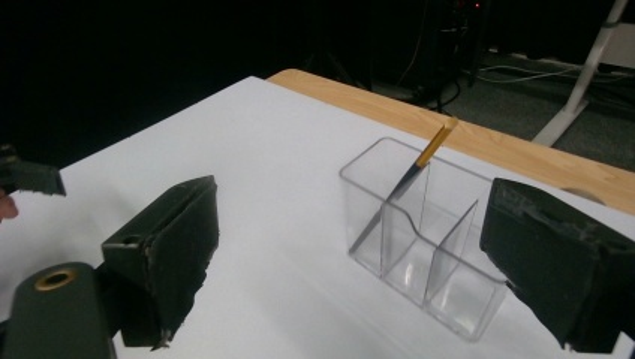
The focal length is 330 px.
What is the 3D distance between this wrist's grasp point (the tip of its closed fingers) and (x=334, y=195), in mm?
259

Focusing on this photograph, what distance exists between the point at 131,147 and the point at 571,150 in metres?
1.535

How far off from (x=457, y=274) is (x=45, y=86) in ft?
4.091

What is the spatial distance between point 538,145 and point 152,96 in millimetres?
1231

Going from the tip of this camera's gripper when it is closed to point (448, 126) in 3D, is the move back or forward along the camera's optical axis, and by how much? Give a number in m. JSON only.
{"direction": "forward", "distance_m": 0.117}

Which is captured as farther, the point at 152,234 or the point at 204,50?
the point at 204,50

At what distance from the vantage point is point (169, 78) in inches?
48.26

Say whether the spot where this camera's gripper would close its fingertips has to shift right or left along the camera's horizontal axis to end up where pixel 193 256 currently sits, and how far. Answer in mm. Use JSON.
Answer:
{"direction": "left", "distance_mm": 38}

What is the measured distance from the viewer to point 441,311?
24.4cm

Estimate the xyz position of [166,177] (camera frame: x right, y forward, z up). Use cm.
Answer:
(-19.8, 42.9, 0.2)

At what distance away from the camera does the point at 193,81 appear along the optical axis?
129.2cm

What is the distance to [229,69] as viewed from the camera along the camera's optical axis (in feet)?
4.514

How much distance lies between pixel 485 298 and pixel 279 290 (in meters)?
0.167

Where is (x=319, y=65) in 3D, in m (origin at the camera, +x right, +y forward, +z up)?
(0.013, 1.570, 0.551)

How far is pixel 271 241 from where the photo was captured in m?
0.332

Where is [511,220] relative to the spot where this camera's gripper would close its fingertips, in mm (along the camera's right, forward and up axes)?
(39, -32, -4)

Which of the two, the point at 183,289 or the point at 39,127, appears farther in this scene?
the point at 39,127

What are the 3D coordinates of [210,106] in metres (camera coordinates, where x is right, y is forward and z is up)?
(-0.184, 0.561, 0.125)

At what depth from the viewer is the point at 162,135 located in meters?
0.509

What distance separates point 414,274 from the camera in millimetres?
241

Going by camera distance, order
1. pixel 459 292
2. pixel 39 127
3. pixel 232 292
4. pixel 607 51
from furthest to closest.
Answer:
pixel 607 51, pixel 39 127, pixel 232 292, pixel 459 292

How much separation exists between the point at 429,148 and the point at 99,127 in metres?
1.244

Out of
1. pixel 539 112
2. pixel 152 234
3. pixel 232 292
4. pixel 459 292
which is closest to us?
pixel 152 234

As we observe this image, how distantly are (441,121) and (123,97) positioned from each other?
111.2 cm

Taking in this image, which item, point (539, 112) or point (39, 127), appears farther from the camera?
point (539, 112)

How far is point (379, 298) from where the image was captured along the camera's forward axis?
0.275 m

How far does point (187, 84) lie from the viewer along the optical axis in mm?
1283
